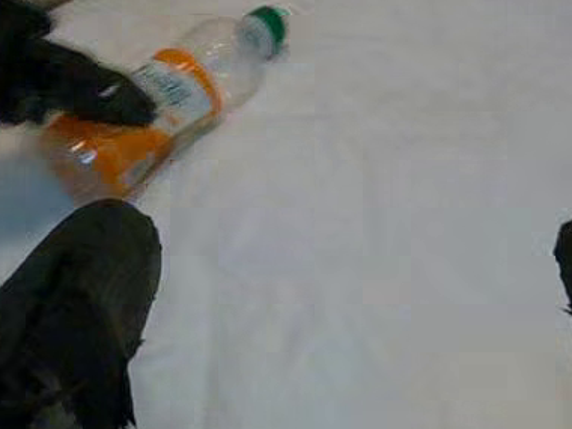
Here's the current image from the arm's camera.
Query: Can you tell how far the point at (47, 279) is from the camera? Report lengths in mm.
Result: 74
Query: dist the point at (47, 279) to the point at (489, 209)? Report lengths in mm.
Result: 292
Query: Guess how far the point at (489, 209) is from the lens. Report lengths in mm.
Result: 330
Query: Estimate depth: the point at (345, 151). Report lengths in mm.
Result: 359
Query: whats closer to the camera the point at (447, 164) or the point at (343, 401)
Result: point at (343, 401)
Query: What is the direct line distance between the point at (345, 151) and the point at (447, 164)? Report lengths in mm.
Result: 60
